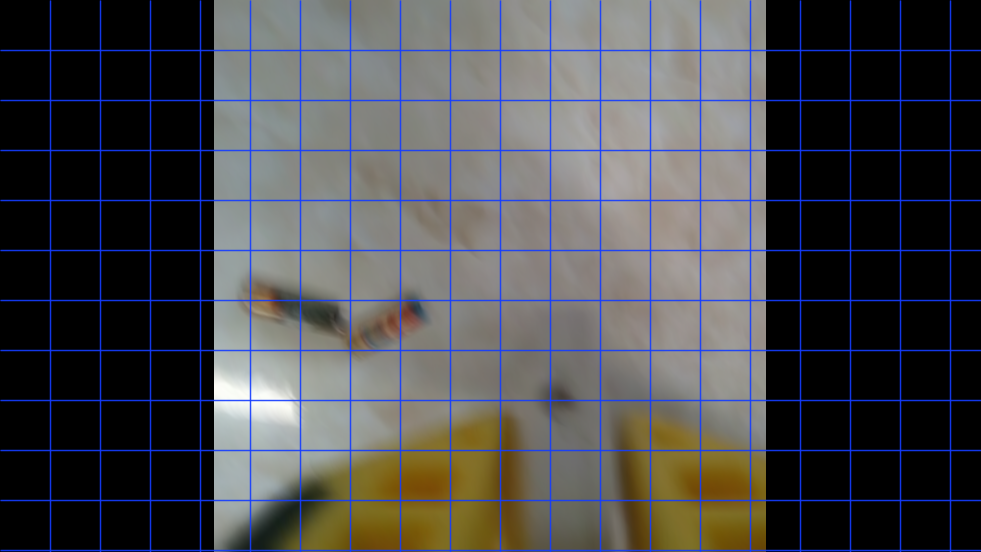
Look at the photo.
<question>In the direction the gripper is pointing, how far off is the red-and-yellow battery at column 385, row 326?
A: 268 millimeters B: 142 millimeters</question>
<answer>B</answer>
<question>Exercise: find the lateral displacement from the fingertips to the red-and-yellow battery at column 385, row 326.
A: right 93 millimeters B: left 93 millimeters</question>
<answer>B</answer>
